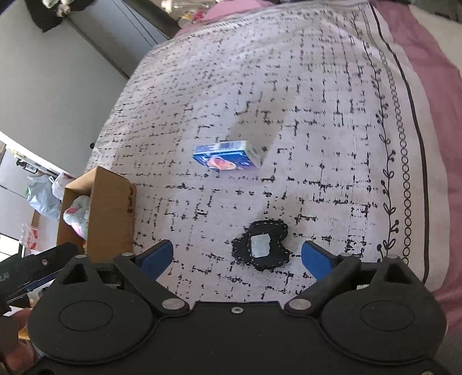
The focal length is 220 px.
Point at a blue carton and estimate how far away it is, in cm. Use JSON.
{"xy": [230, 155], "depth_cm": 24.6}
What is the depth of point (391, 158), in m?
0.215
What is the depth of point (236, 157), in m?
0.245
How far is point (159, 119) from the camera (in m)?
0.416
